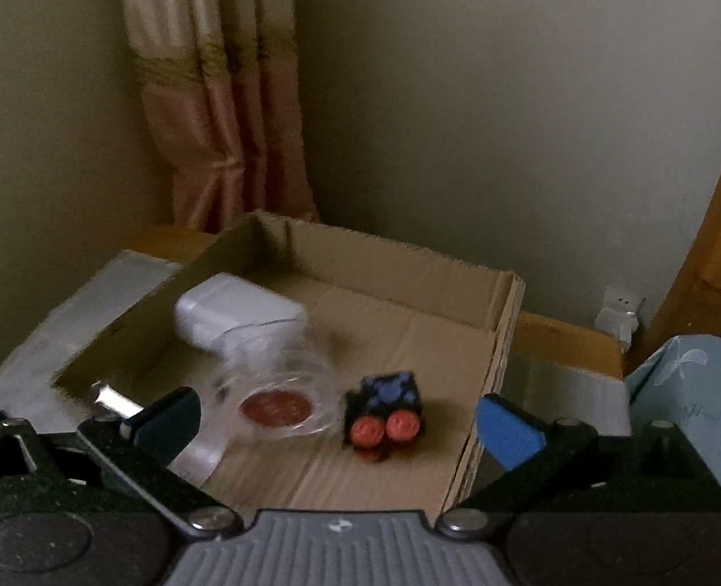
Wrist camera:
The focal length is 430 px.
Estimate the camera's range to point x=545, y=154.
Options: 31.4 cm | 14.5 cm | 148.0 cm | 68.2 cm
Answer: 68.2 cm
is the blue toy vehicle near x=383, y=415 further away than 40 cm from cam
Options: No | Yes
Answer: No
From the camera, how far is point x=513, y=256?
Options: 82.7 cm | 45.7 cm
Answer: 82.7 cm
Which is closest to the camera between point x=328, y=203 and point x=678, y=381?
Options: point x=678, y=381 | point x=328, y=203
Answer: point x=678, y=381
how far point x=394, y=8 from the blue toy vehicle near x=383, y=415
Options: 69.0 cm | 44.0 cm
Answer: 69.0 cm
